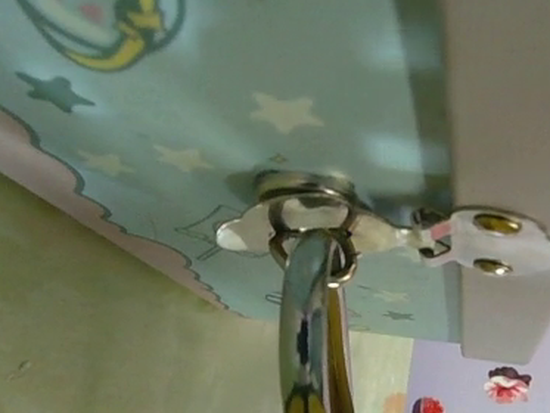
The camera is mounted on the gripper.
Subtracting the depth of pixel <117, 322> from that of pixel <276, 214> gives -5 centimeters.
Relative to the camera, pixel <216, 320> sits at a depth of 15 centimeters.
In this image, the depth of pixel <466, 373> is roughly 58 centimeters.
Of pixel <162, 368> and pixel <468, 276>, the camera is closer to pixel <468, 276>.
